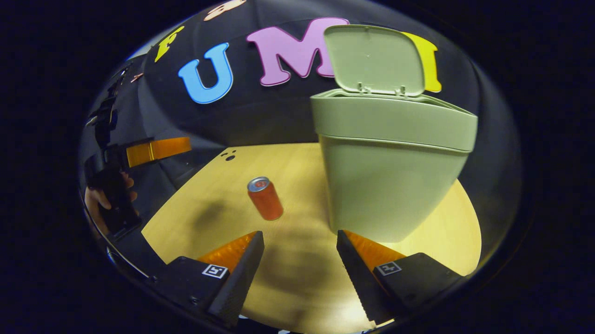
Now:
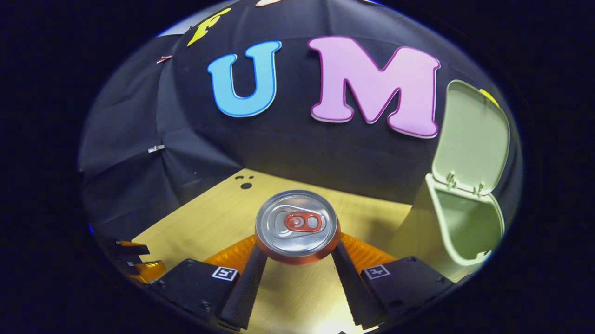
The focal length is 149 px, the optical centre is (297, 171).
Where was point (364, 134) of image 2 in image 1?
[304, 86]
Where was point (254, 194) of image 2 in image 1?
[237, 162]
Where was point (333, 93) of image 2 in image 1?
[272, 65]
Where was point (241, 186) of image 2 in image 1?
[225, 159]
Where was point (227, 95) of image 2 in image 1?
[198, 89]
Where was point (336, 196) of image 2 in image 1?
[306, 146]
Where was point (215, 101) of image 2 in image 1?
[190, 96]
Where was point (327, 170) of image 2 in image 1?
[289, 125]
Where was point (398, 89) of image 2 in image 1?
[317, 49]
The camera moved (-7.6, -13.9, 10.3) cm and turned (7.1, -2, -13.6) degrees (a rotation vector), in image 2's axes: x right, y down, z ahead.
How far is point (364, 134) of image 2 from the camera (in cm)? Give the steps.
Same point in image 1: (304, 86)
Lens distortion: too large to triangulate
Estimated depth ≈ 37.6 cm
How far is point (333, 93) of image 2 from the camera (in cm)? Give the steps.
Same point in image 1: (272, 65)
Lens distortion: too large to triangulate
Estimated depth ≈ 33.1 cm
